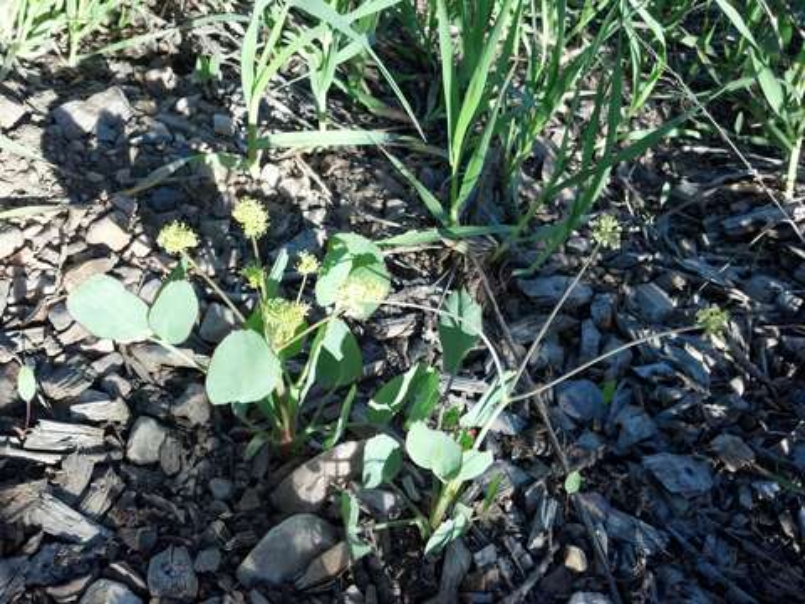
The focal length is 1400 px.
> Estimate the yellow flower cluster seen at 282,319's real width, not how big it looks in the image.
2.3 cm
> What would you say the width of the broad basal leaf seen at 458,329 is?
2.2 cm
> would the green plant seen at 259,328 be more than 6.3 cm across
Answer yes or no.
yes
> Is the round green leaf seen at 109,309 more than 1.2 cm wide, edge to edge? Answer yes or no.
yes
